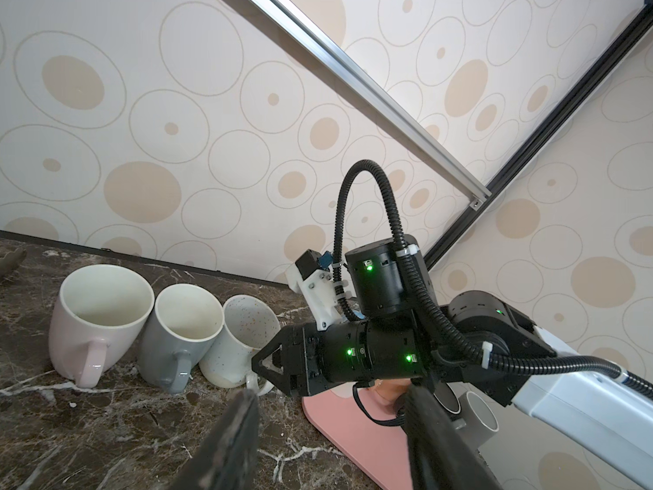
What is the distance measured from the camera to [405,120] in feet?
1.79

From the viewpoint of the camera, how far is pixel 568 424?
23.2cm

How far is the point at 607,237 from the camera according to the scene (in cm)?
64.0

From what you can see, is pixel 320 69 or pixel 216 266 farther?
pixel 216 266

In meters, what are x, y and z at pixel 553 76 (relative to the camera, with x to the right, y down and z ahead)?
(0.533, -0.370, 0.670)

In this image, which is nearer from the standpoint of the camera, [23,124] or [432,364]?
[432,364]

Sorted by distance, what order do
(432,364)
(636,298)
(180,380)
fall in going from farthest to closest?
(636,298) > (180,380) > (432,364)

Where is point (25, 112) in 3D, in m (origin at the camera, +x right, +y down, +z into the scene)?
(-0.366, -0.151, 0.361)

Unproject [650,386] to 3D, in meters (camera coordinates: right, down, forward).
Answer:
(0.253, 0.102, 0.227)

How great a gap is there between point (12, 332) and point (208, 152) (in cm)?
31.4

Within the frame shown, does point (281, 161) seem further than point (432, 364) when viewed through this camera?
Yes

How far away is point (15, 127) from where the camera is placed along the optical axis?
365mm

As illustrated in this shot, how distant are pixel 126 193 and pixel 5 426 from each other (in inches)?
11.79

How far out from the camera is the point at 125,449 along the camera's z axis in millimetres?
313

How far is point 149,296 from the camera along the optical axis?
0.34 metres

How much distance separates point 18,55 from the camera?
1.081 feet

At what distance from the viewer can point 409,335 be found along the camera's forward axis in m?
0.27

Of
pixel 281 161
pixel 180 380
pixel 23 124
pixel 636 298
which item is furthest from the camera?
pixel 636 298

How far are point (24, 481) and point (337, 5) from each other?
0.60m

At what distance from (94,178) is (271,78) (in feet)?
0.97

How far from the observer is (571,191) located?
704mm

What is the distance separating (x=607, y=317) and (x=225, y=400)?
76.4cm

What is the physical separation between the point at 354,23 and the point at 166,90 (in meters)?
0.29
